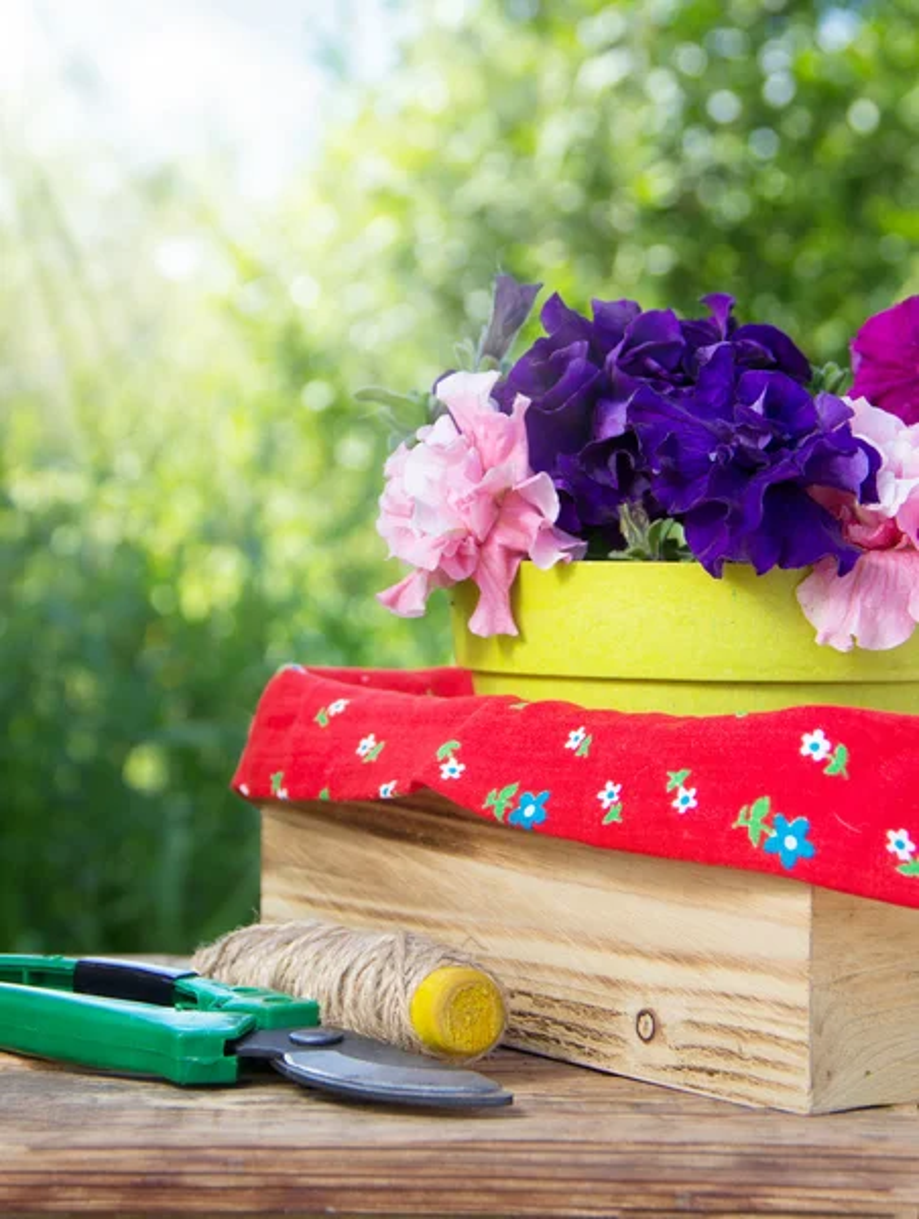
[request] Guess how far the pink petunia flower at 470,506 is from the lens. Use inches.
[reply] Roughly 32.2 in
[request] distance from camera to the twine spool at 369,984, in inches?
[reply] Roughly 29.4 in
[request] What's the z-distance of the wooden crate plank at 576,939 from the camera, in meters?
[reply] Roughly 0.783 m
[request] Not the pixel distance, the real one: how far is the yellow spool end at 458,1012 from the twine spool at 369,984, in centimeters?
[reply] Roughly 3.1 cm
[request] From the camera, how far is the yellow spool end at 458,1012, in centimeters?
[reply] Roughly 73.2 cm
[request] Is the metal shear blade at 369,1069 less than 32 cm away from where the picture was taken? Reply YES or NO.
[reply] NO
